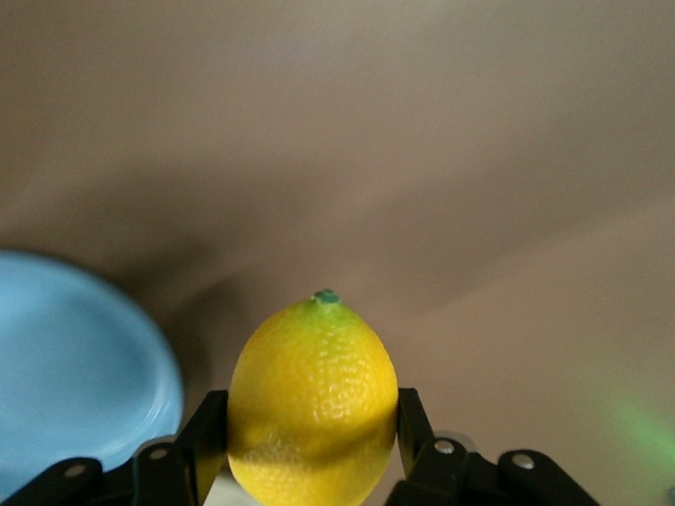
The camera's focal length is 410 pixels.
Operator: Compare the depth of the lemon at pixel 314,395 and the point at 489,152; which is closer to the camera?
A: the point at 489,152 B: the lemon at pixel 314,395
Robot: B
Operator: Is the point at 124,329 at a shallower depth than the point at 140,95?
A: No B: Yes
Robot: A
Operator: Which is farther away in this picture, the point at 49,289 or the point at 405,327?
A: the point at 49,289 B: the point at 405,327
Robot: B
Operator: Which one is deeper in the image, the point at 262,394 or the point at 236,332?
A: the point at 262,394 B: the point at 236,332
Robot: B
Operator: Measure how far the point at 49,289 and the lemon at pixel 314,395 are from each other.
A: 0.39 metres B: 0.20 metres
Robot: B
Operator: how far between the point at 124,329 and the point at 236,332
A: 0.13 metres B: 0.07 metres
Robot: B
